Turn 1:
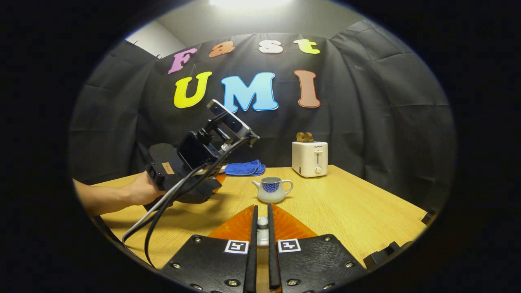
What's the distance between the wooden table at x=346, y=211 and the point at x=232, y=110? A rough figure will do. 30 in
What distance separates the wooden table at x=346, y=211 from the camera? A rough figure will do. 9 in
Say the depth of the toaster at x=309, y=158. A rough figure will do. 20 in
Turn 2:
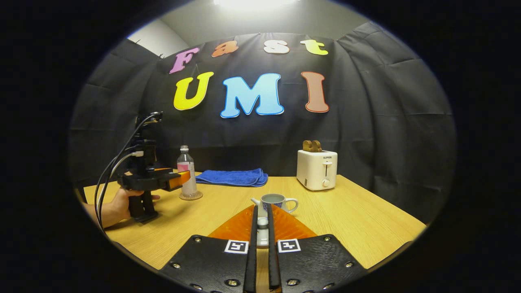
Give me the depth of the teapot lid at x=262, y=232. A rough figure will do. 4 in
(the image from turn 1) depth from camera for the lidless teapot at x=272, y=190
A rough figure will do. 13 in
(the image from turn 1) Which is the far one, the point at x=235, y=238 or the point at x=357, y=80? the point at x=357, y=80
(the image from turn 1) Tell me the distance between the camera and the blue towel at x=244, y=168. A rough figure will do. 26 in
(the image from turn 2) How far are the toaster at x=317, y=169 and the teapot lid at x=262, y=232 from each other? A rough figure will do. 16 in
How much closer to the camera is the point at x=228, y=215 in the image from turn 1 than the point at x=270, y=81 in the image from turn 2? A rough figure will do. 15 in
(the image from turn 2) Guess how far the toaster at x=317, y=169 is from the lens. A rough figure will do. 17 in
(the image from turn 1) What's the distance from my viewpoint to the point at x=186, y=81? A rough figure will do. 29 in
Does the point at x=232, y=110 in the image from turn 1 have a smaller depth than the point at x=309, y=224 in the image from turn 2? no
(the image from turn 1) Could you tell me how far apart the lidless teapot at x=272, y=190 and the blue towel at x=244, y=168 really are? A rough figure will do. 14 in
